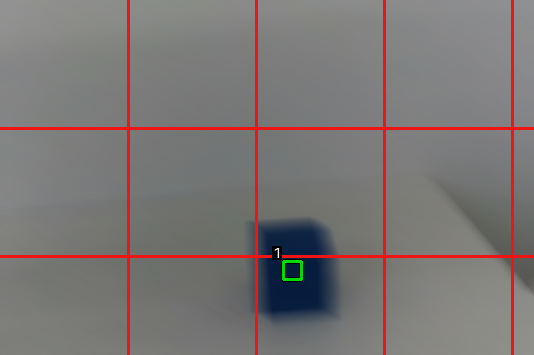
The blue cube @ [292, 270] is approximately 0.050 metres in width.
